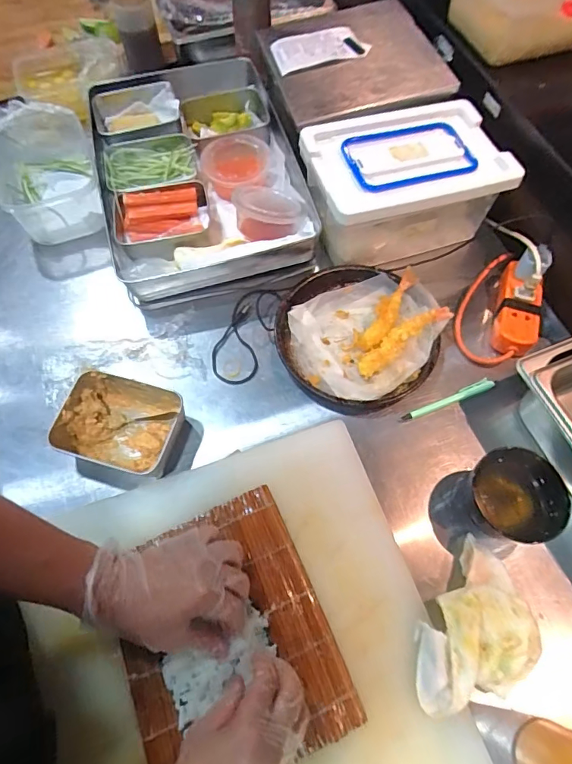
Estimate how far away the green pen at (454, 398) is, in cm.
57.5
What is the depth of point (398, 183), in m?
0.577
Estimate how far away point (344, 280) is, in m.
0.575
